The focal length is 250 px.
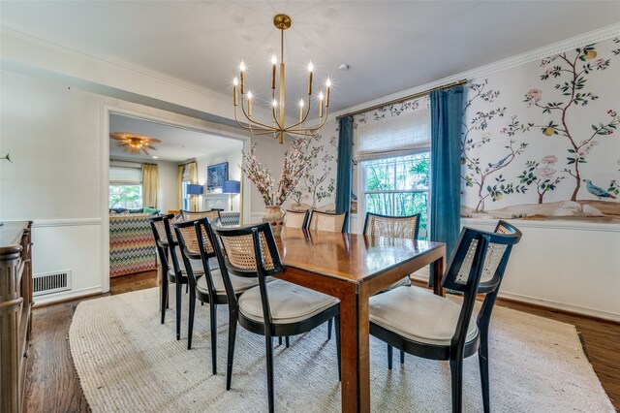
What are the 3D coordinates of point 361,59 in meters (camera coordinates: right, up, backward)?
(0.55, 1.57, -2.66)

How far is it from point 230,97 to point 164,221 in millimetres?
2400

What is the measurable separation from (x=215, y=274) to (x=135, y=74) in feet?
8.57

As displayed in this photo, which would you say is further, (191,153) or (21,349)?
(191,153)

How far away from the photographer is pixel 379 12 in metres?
1.97

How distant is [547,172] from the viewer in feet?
8.02

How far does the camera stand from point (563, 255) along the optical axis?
2.38 metres

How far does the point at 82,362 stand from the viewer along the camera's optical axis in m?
1.60

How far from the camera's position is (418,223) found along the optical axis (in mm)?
2125

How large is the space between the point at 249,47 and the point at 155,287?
114 inches

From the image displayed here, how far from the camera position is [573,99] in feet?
7.66

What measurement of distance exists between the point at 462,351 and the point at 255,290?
1.05 meters

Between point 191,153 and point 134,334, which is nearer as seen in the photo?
point 134,334

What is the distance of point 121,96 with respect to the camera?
9.59ft

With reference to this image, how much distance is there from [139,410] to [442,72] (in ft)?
12.8

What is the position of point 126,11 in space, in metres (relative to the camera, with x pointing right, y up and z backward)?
(-1.46, 1.56, -1.98)

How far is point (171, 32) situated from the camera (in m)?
2.23

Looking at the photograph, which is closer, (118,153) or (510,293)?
(510,293)

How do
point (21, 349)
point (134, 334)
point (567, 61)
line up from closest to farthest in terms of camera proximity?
point (21, 349) → point (134, 334) → point (567, 61)

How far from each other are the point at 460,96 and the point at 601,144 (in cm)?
131

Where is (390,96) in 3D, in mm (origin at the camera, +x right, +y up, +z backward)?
(1154, 1568, -3547)

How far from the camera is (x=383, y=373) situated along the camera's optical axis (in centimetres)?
150

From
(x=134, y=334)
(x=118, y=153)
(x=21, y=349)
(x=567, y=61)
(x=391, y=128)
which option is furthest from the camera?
(x=118, y=153)
